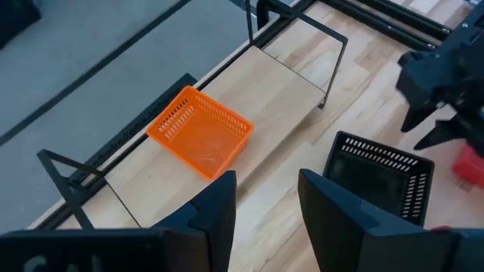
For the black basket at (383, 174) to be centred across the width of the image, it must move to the left.
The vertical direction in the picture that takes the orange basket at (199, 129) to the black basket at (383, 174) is down.
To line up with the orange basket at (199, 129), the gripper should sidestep left.
